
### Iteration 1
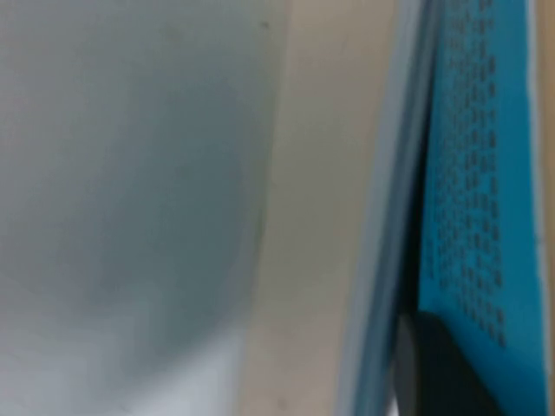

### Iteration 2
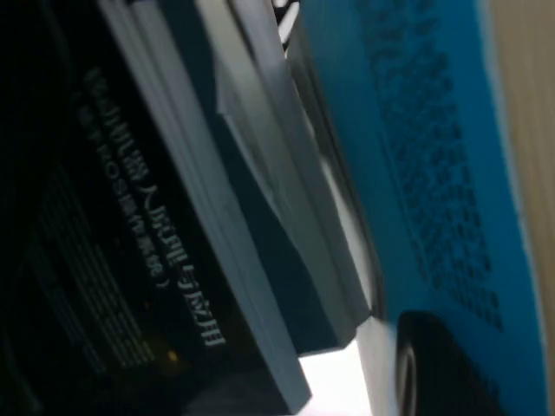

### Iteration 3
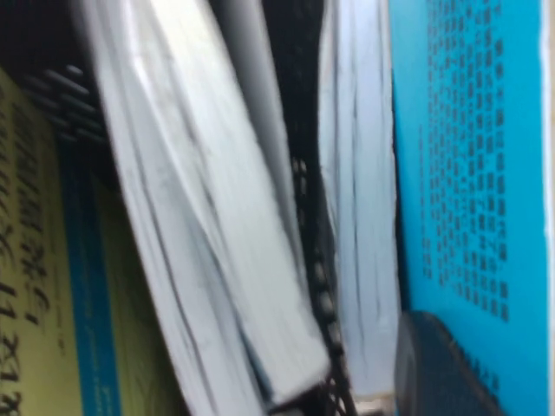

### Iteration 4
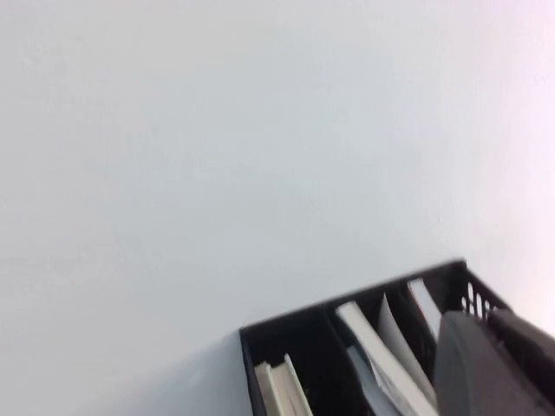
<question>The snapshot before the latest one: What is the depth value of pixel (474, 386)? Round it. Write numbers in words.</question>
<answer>eight centimetres</answer>
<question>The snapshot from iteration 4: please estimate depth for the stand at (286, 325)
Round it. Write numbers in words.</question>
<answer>fifty-one centimetres</answer>
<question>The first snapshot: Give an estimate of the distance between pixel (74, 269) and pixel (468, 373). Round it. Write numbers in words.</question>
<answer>seven centimetres</answer>
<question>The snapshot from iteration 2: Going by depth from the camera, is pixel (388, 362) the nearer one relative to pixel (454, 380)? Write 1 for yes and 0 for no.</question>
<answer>0</answer>
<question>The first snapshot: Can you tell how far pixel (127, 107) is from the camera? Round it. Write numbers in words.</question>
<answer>eleven centimetres</answer>
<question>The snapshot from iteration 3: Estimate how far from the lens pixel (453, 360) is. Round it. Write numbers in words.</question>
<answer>nine centimetres</answer>
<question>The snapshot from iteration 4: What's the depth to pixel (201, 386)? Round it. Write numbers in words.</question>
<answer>fifty-three centimetres</answer>
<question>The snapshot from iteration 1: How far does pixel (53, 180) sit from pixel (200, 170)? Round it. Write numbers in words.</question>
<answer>four centimetres</answer>
